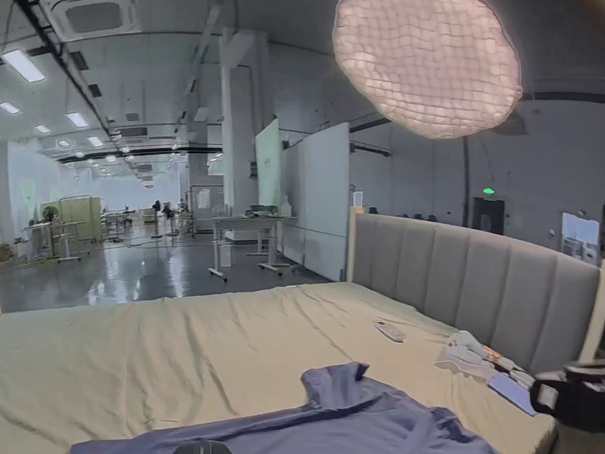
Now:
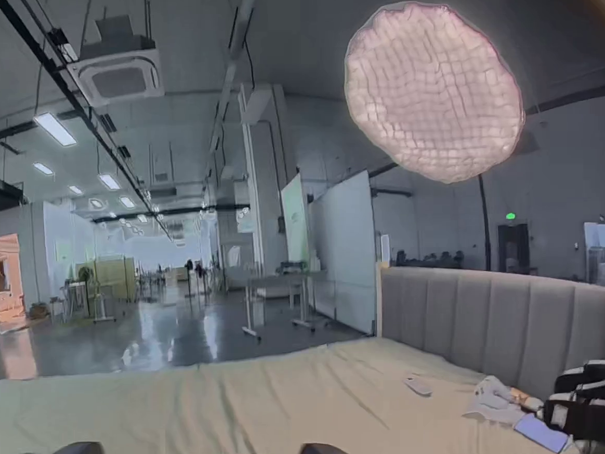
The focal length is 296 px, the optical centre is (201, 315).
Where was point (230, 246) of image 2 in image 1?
[200, 189]
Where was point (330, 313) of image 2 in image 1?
[298, 259]
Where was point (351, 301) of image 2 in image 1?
[321, 249]
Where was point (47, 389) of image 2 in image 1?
[5, 325]
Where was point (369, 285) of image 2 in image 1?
[340, 233]
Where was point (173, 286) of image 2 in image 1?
[140, 227]
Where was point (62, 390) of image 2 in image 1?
[21, 326]
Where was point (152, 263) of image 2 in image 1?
[119, 204]
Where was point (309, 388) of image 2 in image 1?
[277, 324]
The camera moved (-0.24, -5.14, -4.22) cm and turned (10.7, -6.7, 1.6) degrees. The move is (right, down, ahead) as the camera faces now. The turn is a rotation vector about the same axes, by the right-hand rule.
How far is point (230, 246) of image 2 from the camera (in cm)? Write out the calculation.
In image 1: (200, 189)
Lens distortion: too large to triangulate
Depth ~ 748.4 cm
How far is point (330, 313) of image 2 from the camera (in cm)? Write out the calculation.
In image 1: (298, 259)
Lens distortion: too large to triangulate
Depth ~ 400.1 cm
